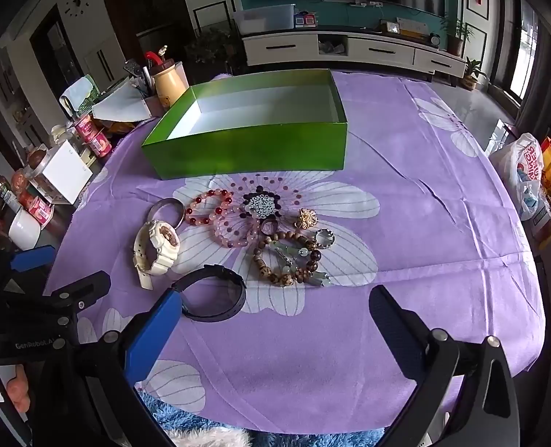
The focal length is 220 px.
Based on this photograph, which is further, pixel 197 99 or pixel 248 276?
pixel 197 99

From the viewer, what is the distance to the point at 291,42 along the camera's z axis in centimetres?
135.7

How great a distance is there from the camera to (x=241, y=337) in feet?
0.611

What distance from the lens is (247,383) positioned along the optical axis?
0.524 ft

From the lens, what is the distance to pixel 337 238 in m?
0.229

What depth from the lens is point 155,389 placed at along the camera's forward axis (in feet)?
0.511

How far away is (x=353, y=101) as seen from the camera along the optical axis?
15.19 inches

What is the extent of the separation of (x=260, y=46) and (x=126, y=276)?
190.6cm

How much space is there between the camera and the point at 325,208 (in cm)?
25.1

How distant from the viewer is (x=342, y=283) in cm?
20.2

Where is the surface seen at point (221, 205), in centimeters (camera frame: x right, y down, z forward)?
(-6.8, -2.3, 27.5)

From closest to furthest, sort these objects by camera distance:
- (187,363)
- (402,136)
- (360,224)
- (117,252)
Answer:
1. (187,363)
2. (360,224)
3. (117,252)
4. (402,136)

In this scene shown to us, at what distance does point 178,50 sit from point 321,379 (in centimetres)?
397.4

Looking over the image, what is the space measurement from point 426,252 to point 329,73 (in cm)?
33.1

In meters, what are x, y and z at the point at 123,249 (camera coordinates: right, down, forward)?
(-0.213, 0.036, 0.260)

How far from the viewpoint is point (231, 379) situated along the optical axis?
0.163 metres

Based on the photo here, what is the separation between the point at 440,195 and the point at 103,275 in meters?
0.371

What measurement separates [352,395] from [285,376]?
0.062 metres

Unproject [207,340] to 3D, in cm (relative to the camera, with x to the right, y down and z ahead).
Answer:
(-6.5, 11.2, 18.6)

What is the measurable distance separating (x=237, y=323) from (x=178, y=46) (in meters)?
3.928

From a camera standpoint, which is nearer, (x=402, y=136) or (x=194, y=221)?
(x=194, y=221)

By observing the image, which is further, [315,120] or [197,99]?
[197,99]

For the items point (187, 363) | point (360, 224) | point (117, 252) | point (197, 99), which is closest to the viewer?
point (187, 363)
